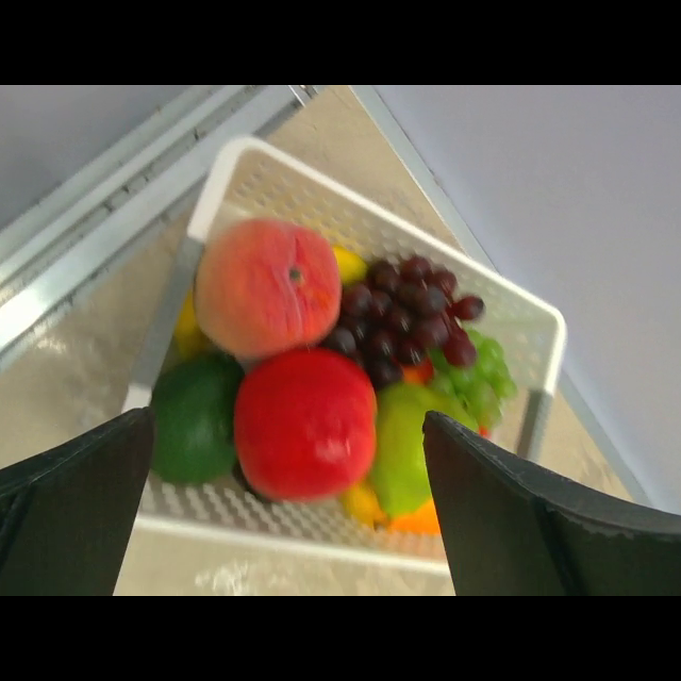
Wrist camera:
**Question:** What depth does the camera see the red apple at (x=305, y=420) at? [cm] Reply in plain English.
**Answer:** The scene depth at the red apple at (x=305, y=420) is 21.1 centimeters.

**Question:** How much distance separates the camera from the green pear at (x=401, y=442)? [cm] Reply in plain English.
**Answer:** The depth of the green pear at (x=401, y=442) is 25.6 centimeters.

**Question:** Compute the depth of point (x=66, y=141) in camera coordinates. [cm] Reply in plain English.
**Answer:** From the viewpoint of this photo, point (x=66, y=141) is 28.0 centimeters away.

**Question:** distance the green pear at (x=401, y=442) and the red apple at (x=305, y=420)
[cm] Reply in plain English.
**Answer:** The green pear at (x=401, y=442) and the red apple at (x=305, y=420) sit about 6.9 centimeters from each other.

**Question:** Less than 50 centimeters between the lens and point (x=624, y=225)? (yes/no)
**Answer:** Yes.

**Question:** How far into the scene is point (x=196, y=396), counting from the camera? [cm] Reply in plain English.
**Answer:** The photo places point (x=196, y=396) at a depth of 24.2 centimeters.

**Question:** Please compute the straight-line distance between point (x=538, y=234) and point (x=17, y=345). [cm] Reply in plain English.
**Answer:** Taking depth into account, point (x=538, y=234) and point (x=17, y=345) are 41.5 centimeters apart.

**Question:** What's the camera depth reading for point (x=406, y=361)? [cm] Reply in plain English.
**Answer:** From the lens, point (x=406, y=361) is about 30.4 centimeters away.

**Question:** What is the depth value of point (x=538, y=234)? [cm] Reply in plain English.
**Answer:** Relative to the camera, point (x=538, y=234) sits at a depth of 41.8 centimeters.

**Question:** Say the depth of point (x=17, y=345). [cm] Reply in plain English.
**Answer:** From the lens, point (x=17, y=345) is about 26.6 centimeters away.

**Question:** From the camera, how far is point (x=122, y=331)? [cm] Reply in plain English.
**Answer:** The scene depth at point (x=122, y=331) is 28.7 centimeters.

